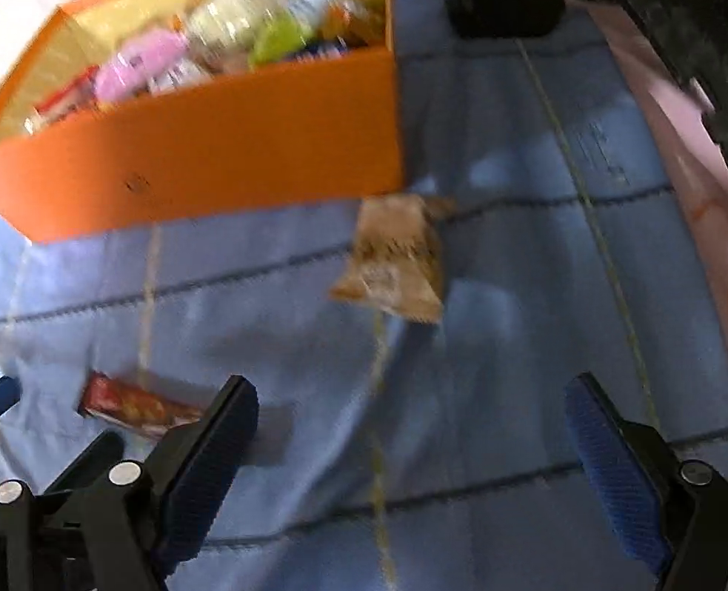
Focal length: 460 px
Input: Any idea how far the spot at pixel (354, 352) is from the spot at pixel (626, 178) (cm)? Write numbers in words.
Output: Twenty-two centimetres
Input: how far is the spot at pixel (40, 251) from the spot at pixel (695, 136) in real life
Report lengths in cm. Write numbers in words.
Output: Fifty-five centimetres
Input: Find the distance between the spot at pixel (354, 352) and the camera. Report lengths in cm. Write numbers in words.
Output: Twenty-five centimetres
Input: Farther one, the spot at pixel (626, 178) or the spot at pixel (331, 526)?
Output: The spot at pixel (626, 178)
Input: Of the two, the spot at pixel (695, 136) and the spot at pixel (40, 251), which one is farther back?
Output: The spot at pixel (40, 251)
Input: Looking at this photo, what's the depth of the spot at pixel (404, 295) (cm)? Write numbers in words.
Output: Twenty-three centimetres
Input: What distance separates the spot at pixel (478, 101) from the camera (cm)? Write numbers in words.
Output: Thirty-two centimetres
Input: Distance from the spot at pixel (331, 526) to the spot at pixel (404, 295) (cm)? Write numbers in words.
Output: Thirteen centimetres
